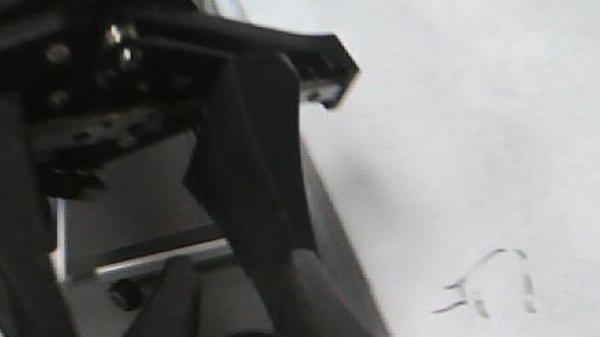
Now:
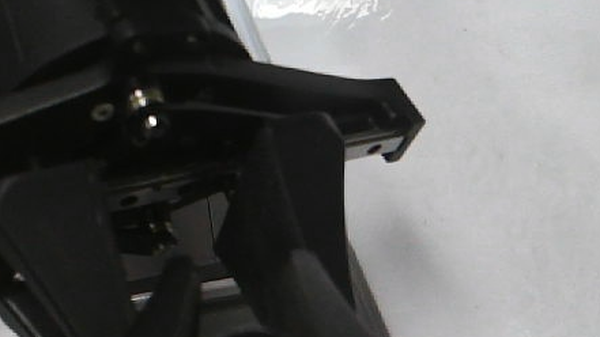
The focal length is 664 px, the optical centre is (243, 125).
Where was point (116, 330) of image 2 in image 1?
moved
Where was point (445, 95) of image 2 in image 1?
[403, 28]
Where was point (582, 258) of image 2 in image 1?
[527, 161]
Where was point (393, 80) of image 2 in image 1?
moved
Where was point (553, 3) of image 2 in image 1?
out of view
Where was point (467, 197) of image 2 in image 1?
[423, 119]
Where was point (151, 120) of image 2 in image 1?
moved
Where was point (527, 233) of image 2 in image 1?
[477, 144]
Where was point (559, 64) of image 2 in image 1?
out of view
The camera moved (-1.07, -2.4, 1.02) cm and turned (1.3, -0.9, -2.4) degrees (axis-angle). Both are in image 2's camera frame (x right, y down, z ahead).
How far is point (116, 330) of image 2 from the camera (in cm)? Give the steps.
In image 1: it moved, so can't triangulate
Depth by eye: about 12.9 cm
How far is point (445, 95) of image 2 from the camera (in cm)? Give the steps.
In image 1: (403, 28)
Lens distortion: small
With the camera's turn undone = (403, 28) rotated by (-1.3, 0.9, 2.4) degrees = (417, 50)
Disparity in y = 50 - 95 = -45 px
Pixels from centre = 50 - 125 = -75 px
Depth = (focal length * move down - pixels from centre * move ahead) / disparity = (664 * (-2.4) - (-75) * 1.02) / (-45) = (-1593.6 - (-76.5)) / (-45) = -1517.1 / (-45) = 33.7 cm
